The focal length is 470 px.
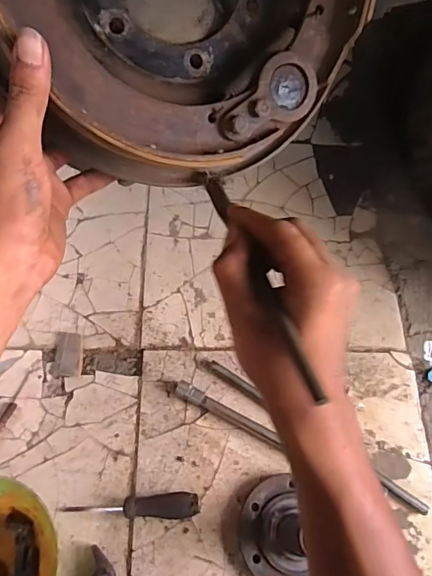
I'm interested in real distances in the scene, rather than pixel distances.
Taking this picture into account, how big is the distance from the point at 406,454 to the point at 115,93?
58.2cm

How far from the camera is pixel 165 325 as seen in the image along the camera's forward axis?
2.272ft

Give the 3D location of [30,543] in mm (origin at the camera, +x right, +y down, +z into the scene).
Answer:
(-230, 315, 558)

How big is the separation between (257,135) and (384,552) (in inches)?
10.97

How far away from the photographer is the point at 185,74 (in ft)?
1.057

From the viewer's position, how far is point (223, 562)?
1.859ft

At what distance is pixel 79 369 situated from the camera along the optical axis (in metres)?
0.659

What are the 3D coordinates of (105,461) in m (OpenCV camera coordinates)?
(-0.148, 0.232, 0.611)

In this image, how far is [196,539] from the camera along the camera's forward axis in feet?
1.887

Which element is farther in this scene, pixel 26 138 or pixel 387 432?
pixel 387 432

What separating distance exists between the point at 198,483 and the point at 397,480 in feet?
0.849

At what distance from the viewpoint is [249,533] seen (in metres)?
0.571

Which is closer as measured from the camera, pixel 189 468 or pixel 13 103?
pixel 13 103

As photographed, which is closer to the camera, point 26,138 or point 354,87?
point 26,138

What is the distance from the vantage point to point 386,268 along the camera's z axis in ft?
2.488

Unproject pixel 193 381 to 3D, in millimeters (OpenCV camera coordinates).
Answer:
(-33, 132, 655)

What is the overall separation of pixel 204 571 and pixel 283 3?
0.594m

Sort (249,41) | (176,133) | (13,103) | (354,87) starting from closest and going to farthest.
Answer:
(13,103) < (176,133) < (249,41) < (354,87)

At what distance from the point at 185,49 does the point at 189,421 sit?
46.9cm

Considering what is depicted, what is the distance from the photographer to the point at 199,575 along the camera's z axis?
55.8 cm

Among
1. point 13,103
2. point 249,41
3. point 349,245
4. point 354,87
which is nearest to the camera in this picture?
point 13,103

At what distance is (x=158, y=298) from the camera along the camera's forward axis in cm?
71.2

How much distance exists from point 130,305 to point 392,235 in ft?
1.482
